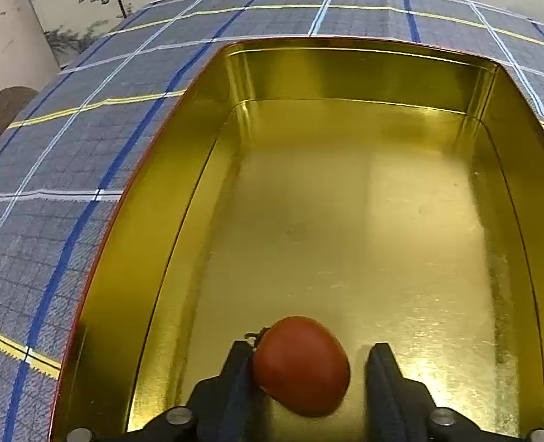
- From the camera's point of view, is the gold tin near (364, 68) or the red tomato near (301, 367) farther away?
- the gold tin
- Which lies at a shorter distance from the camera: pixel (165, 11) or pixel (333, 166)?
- pixel (333, 166)
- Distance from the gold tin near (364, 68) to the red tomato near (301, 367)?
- 180 mm
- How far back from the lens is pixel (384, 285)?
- 140 mm
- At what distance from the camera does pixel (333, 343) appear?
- 108 mm
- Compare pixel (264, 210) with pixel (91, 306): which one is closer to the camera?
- pixel (91, 306)
